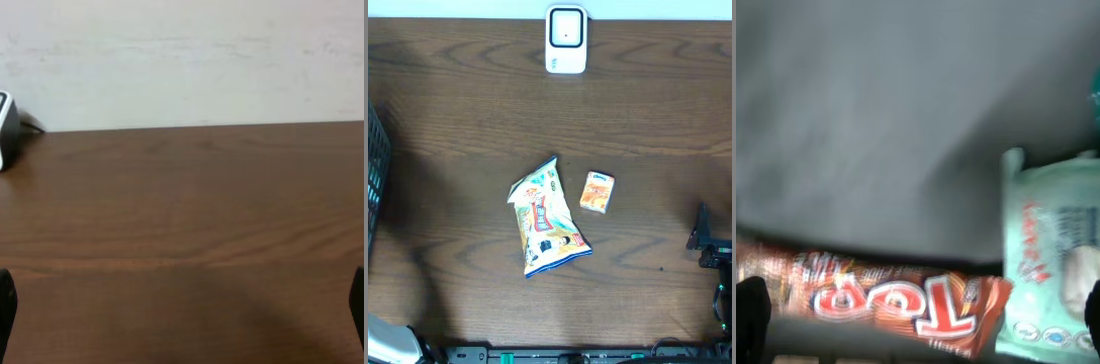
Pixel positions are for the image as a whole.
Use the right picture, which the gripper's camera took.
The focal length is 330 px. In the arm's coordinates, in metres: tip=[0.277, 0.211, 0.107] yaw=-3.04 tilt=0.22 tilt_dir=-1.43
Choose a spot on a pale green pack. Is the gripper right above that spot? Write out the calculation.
Pale green pack: at (1072, 242)
Going straight down, the gripper lands at: (927, 205)
Offset right in the image ≈ 0.069 m
Offset up in the image ≈ -0.008 m
Image right, in the arm's axes = (cos(yaw), sin(yaw)) = (cos(-3.04), sin(-3.04)) = (-0.995, -0.101)
Image up, in the arm's axes = (-sin(yaw), cos(yaw)) = (0.101, -0.995)
Move = offset right × image right + offset up × image up = 0.069 × (-0.995, -0.101) + (-0.008) × (0.101, -0.995) = (-0.069, 0.001) m
Goal = tip + move = (0.277, 0.211) + (-0.069, 0.001) = (0.208, 0.212) m
Length of the move = √((-0.069)² + 0.001²) = 0.069 m
Lined up (within 0.02 m)? 0.069 ≥ 0.02, so no
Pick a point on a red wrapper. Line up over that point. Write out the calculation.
Red wrapper: at (874, 297)
Going straight down, the gripper lands at: (927, 205)
Offset right in the image ≈ -0.029 m
Offset up in the image ≈ -0.051 m
Image right, in the arm's axes = (cos(yaw), sin(yaw)) = (cos(-3.04), sin(-3.04)) = (-0.995, -0.101)
Image up, in the arm's axes = (-sin(yaw), cos(yaw)) = (0.101, -0.995)
Move = offset right × image right + offset up × image up = -0.029 × (-0.995, -0.101) + (-0.051) × (0.101, -0.995) = (0.024, 0.054) m
Goal = tip + move = (0.277, 0.211) + (0.024, 0.054) = (0.301, 0.265) m
Length of the move = √(0.024² + 0.054²) = 0.059 m
Lined up before moving (within 0.02 m)? 0.059 ≥ 0.02, so no
